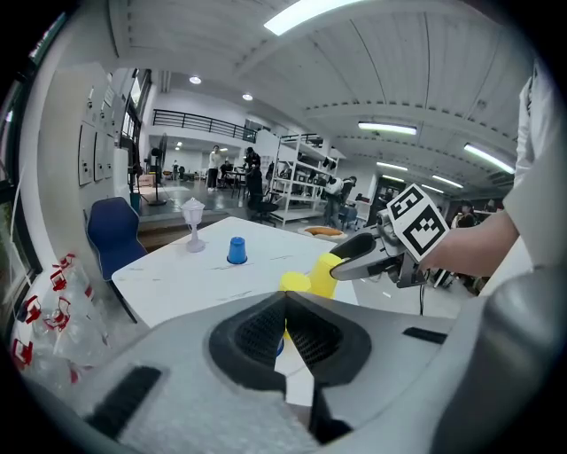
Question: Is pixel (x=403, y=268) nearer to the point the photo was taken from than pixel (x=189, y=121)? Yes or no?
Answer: yes

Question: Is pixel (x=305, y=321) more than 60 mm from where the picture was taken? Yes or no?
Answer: yes

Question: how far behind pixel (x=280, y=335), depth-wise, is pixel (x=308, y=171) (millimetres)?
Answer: 3193 mm behind.

